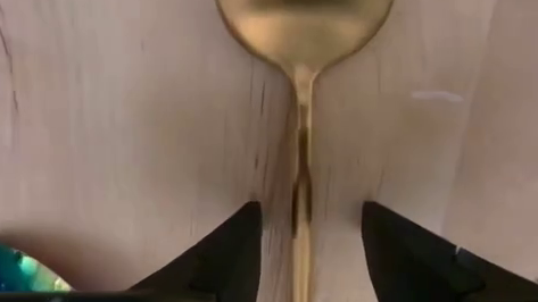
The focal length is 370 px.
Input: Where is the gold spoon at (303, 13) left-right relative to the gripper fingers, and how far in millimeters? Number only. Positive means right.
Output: -6
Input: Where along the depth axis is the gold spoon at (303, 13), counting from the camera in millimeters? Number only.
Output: 83
